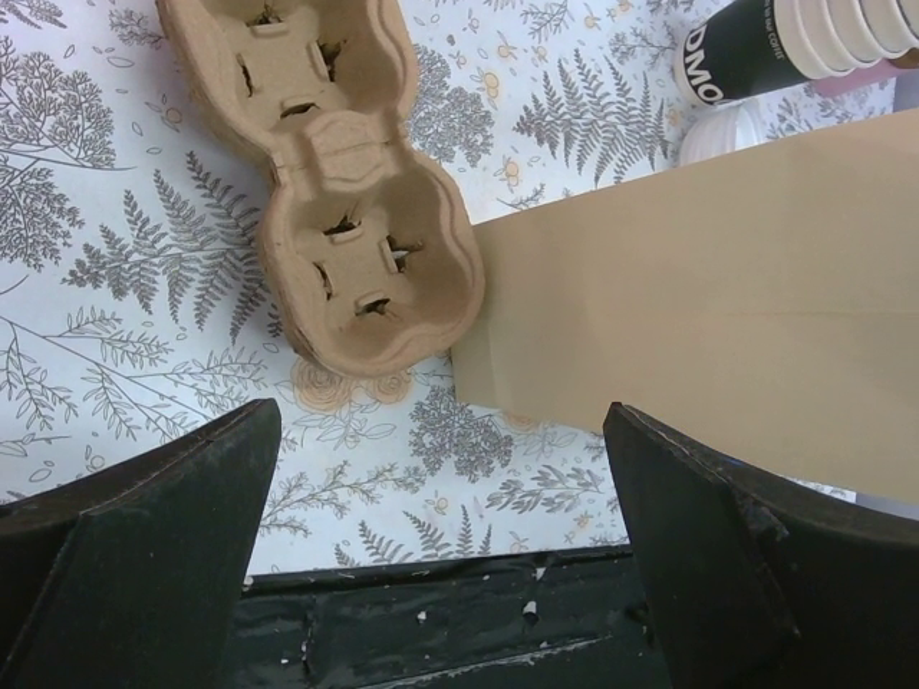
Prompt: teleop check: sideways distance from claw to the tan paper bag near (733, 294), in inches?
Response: Right by 4.0 in

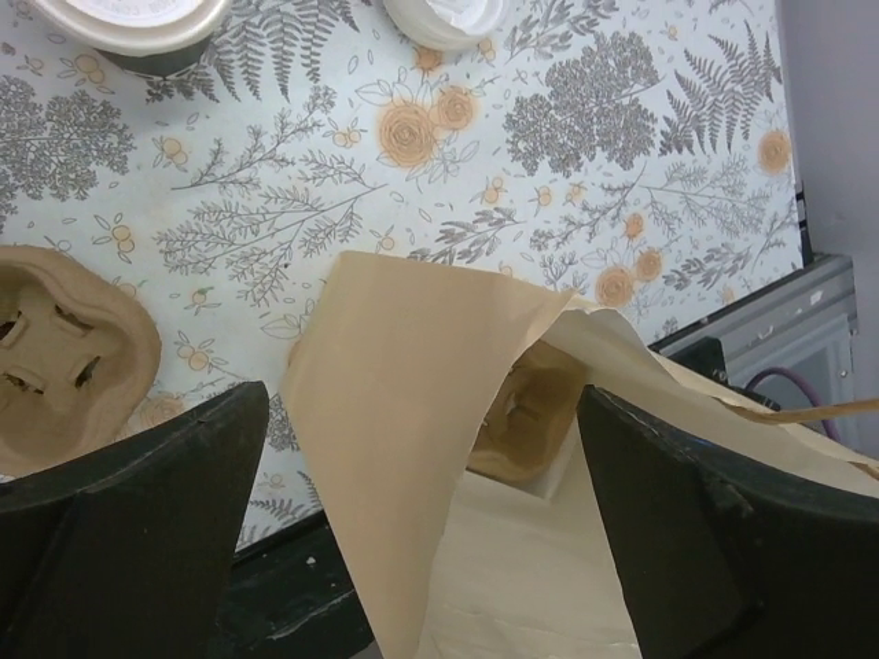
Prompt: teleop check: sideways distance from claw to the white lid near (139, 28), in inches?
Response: Left by 4.6 in

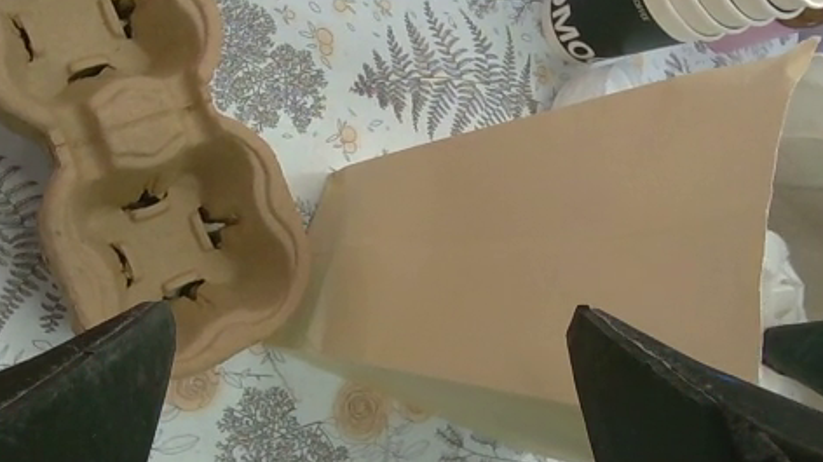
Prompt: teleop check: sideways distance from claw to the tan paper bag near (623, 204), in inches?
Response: Right by 2.9 in

